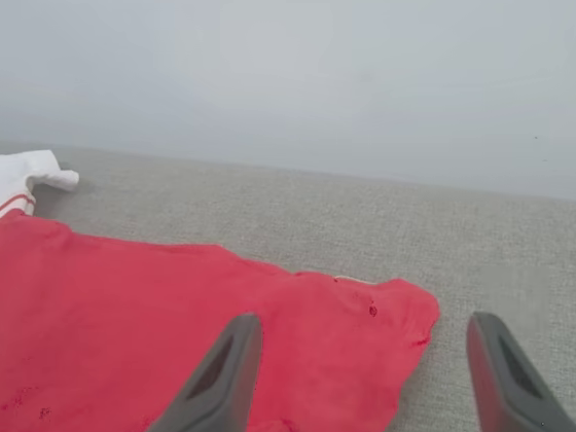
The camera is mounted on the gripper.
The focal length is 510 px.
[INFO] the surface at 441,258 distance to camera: 11.6 inches
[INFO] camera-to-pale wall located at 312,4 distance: 18.3 inches
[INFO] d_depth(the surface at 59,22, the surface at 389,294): 11.6 inches
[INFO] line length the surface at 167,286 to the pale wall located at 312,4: 11.7 inches
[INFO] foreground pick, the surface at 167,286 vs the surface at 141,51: the surface at 167,286
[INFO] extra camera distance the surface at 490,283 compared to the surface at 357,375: 2.1 inches
